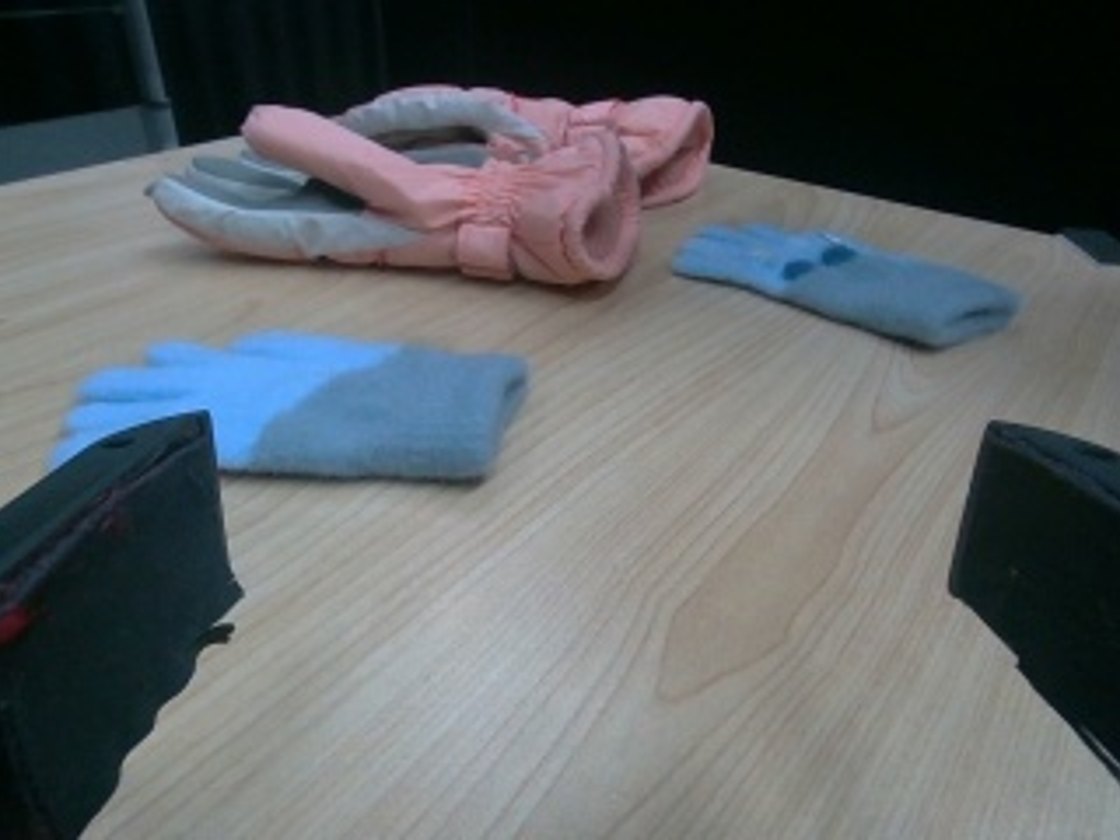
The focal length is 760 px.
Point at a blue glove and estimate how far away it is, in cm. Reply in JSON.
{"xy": [918, 302], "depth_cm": 28.7}
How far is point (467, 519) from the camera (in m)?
0.198
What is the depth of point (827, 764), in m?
0.142
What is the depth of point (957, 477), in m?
0.216
